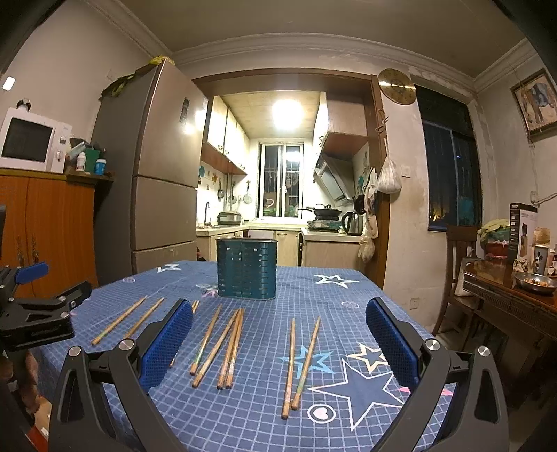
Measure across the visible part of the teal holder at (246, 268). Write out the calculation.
Physical span ≈ 14.3 cm
Edges: (216, 268), (276, 269)
Apparent span = √((276 − 216)² + (269 − 268)²) = 60 px
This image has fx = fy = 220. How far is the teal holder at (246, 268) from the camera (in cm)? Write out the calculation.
Distance = focal length × physical span / apparent span = 220 × 14.3 / 60 = 52.4 cm
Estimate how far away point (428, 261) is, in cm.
133.0
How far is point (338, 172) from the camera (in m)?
2.196
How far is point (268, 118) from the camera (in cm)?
270.9
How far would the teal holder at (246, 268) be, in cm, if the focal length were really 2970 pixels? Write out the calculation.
Distance = focal length × physical span / apparent span = 2970 × 14.3 / 60 = 707.9 cm
